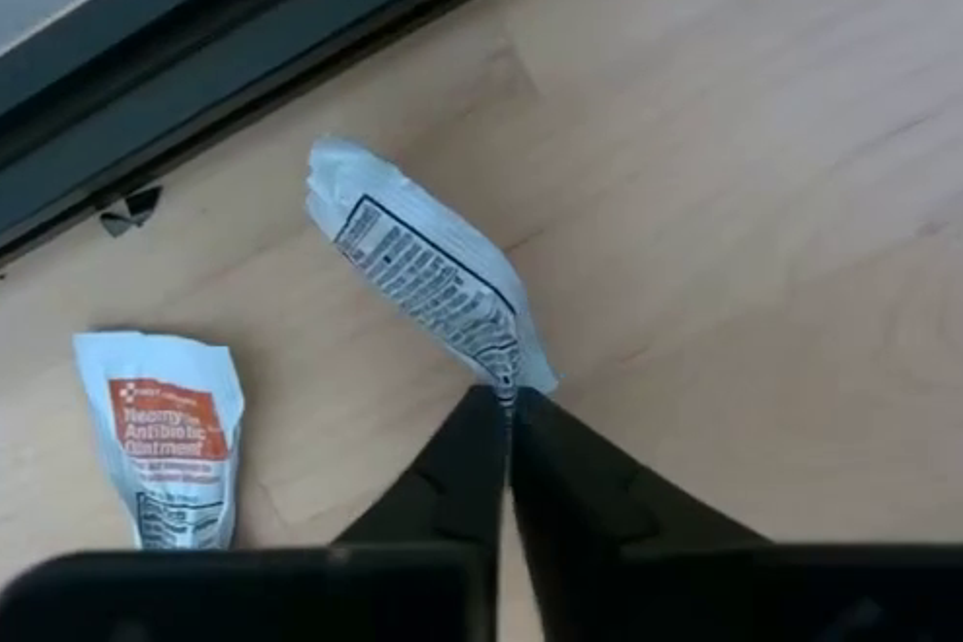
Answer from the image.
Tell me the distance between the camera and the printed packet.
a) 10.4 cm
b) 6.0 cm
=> a
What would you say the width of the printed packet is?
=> 1.7 cm.
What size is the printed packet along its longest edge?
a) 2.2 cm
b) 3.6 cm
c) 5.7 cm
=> c
